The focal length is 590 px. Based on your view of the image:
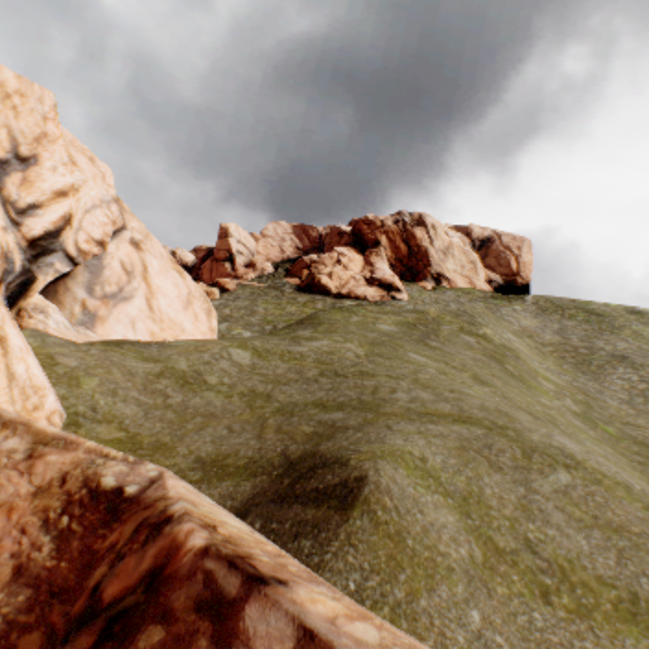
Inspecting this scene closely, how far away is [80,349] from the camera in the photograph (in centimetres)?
1579

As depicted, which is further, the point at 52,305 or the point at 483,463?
the point at 52,305

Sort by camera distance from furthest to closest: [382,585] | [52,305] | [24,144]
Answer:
[52,305] → [24,144] → [382,585]

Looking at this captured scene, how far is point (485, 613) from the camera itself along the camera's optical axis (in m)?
6.89

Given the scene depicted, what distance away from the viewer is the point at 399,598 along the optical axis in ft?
21.8

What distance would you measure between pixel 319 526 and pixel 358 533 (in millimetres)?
564

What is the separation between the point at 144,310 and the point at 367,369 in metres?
9.43

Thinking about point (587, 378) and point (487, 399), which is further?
point (587, 378)

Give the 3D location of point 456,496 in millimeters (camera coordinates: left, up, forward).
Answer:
(-1986, -2553, 9047)

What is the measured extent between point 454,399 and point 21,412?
9.22 metres

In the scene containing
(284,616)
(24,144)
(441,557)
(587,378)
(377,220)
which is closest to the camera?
(284,616)

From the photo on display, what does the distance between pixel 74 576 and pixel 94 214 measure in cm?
1458

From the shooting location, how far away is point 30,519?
735 centimetres

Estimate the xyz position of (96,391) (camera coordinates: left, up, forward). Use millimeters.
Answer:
(5081, -1454, 13378)

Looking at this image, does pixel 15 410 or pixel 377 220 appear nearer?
pixel 15 410

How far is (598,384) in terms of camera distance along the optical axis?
35.8m

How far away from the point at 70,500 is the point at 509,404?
14.6 meters

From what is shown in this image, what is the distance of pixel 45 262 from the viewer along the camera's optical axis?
51.8ft

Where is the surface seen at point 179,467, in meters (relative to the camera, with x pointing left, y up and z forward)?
(2.63, -2.56, 10.97)

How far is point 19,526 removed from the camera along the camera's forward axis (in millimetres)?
7237

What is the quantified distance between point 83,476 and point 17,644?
98.3 inches

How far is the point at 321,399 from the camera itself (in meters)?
14.4

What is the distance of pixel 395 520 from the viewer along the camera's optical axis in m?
7.82
